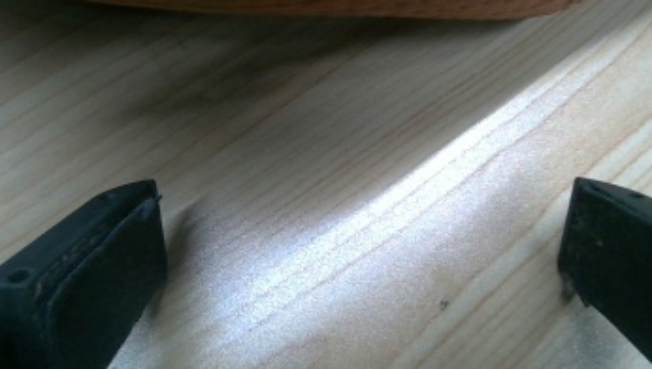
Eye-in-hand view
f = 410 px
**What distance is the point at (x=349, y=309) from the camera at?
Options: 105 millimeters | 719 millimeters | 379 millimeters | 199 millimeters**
105 millimeters

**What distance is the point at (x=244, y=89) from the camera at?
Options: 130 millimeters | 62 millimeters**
130 millimeters

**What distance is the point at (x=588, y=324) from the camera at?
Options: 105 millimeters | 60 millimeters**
105 millimeters

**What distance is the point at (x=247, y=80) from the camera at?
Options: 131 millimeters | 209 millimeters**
131 millimeters

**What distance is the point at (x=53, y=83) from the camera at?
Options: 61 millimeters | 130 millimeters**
130 millimeters

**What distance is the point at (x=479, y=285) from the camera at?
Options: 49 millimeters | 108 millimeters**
108 millimeters

